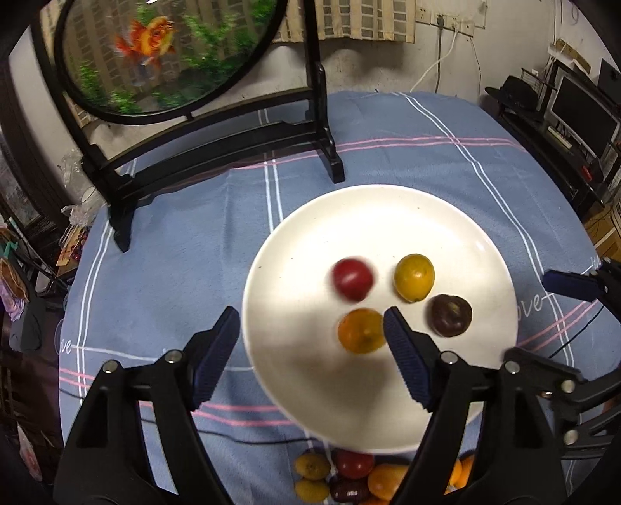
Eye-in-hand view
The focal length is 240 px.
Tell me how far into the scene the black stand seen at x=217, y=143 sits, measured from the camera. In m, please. around 0.295 metres
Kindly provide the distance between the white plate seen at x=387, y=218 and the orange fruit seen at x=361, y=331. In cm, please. around 13.3 centimetres
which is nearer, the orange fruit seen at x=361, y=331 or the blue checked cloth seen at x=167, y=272 the orange fruit
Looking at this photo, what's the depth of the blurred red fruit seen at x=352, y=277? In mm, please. around 189 millimetres
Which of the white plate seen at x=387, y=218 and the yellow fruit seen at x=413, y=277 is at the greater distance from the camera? the white plate
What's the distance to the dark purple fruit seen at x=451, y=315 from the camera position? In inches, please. around 6.9 inches
